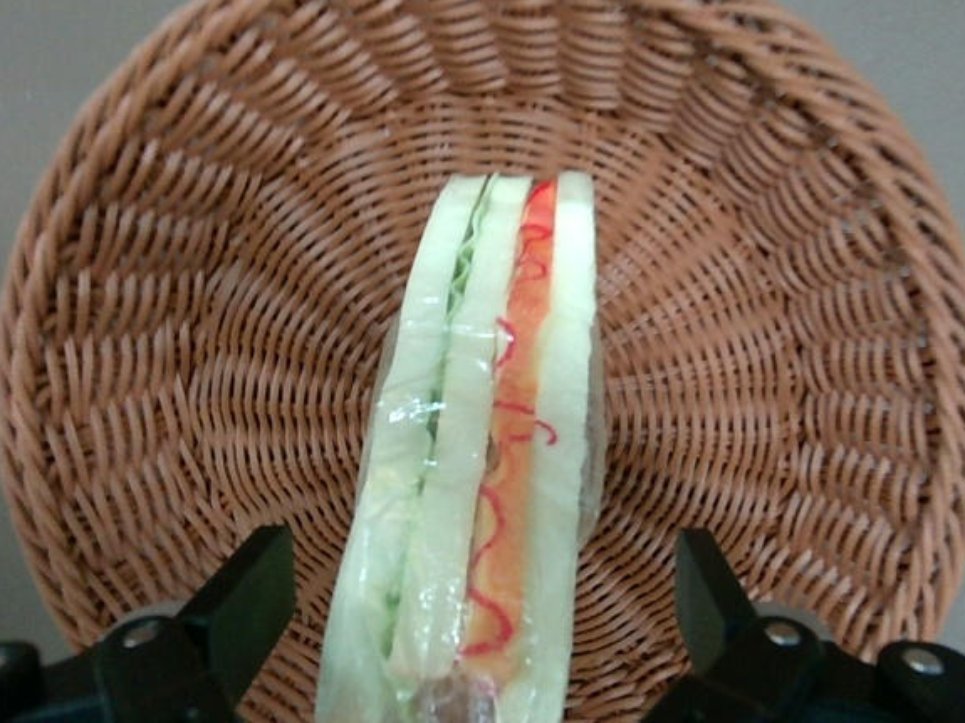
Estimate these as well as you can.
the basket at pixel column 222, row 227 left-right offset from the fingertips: left: 97 mm
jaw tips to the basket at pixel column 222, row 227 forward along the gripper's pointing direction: 76 mm
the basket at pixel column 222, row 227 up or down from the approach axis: up
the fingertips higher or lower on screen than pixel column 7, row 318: lower
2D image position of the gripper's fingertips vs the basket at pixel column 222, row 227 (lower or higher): lower
